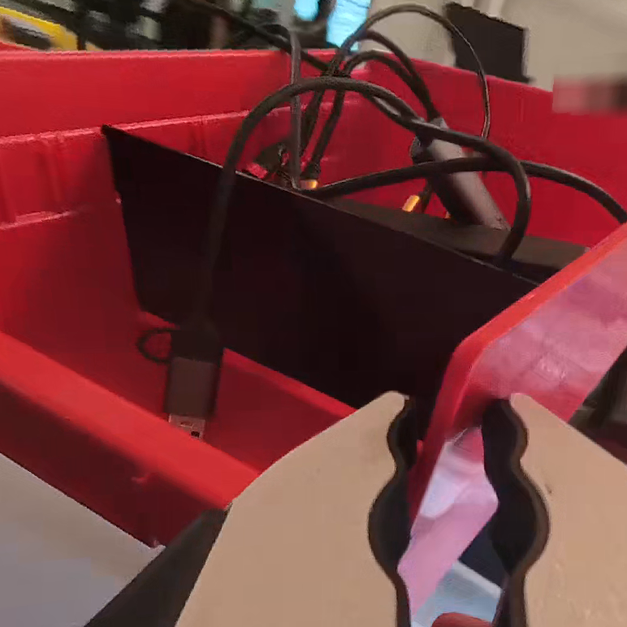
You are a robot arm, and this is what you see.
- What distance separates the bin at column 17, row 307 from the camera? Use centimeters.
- It's about 27.1 cm away.
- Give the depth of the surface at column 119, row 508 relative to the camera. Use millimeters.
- Maybe 164 mm.
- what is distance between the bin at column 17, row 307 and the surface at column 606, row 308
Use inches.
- Around 8.2 in, point to point.
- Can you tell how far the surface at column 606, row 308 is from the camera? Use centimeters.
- Somewhere near 18.2 cm.
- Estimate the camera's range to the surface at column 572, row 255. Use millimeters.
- That's 253 mm.
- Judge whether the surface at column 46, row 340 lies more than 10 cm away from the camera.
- Yes.
